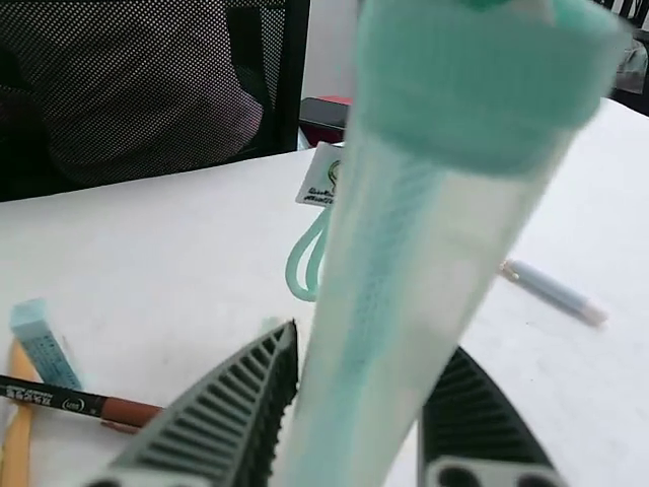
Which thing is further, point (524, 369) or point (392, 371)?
point (524, 369)

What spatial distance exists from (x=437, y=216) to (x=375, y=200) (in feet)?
0.03

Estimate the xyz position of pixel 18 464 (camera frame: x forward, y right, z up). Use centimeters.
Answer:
(22.9, -15.5, -11.0)

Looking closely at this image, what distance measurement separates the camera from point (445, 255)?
3.02 inches

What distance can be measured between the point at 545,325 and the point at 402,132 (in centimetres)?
25.6

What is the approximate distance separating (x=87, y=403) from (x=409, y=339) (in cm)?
21.3

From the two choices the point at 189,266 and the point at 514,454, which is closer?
the point at 514,454

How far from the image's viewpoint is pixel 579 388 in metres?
0.24

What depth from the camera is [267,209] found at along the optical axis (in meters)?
0.41

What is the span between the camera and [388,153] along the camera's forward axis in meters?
0.07

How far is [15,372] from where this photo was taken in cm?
28.0

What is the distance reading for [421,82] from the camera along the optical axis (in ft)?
0.20

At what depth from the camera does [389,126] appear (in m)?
0.07

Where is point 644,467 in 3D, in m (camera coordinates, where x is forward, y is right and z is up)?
(0.209, 0.147, -0.102)

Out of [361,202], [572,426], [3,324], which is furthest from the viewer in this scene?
[3,324]

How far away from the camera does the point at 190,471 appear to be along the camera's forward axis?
0.253 ft

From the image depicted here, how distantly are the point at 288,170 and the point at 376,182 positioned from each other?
39.6 cm

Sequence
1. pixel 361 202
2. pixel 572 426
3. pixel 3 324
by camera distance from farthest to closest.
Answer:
pixel 3 324
pixel 572 426
pixel 361 202

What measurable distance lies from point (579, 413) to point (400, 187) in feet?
0.73

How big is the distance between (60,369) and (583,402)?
27.8 centimetres

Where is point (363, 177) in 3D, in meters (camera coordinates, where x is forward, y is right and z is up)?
(0.074, 0.006, 0.011)

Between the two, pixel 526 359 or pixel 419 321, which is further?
pixel 526 359

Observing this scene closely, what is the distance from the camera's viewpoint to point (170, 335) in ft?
0.98
